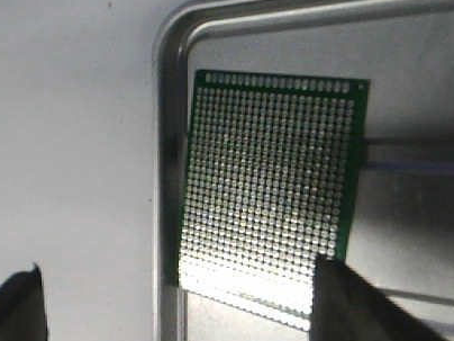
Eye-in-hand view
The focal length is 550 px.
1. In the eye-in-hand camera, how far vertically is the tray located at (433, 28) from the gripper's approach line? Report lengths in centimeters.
5.0 cm up
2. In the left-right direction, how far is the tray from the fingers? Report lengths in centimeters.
6.9 cm to the right
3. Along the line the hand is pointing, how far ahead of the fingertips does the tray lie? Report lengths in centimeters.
about 5.7 cm
